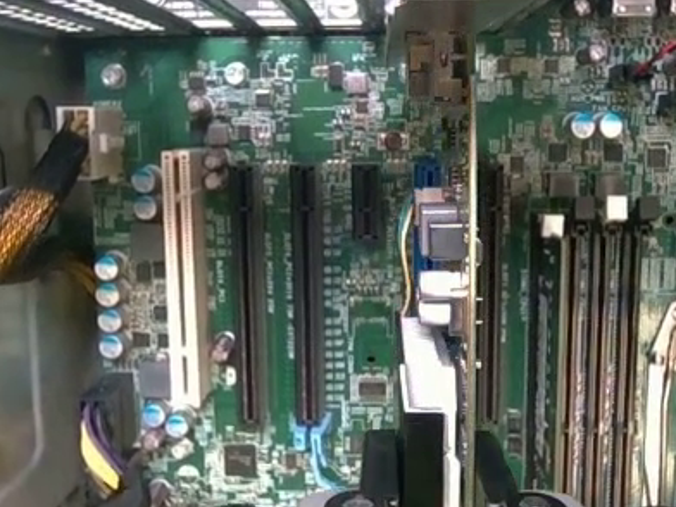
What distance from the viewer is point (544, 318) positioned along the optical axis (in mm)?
222

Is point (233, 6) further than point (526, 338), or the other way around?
point (526, 338)

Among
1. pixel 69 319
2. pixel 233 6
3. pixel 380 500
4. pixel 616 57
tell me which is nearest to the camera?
pixel 380 500

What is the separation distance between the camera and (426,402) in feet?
0.40

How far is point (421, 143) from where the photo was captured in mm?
225

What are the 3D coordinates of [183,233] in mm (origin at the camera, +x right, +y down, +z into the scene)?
(-50, -7, 223)

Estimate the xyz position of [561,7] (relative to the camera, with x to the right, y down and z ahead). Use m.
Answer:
(0.073, -0.080, 0.211)

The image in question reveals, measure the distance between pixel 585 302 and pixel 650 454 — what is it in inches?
2.37

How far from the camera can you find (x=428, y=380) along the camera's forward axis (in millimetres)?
128

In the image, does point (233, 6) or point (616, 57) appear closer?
point (233, 6)

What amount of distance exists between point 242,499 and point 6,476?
8.2 centimetres

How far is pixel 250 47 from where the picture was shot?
0.731 ft

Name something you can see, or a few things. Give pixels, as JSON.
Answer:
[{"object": "gpu", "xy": [433, 294]}]

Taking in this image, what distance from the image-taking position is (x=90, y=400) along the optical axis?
0.22 metres

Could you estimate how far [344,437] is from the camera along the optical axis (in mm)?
247

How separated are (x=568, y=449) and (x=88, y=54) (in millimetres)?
213

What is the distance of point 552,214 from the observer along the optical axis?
20.7 cm

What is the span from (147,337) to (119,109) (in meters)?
0.08
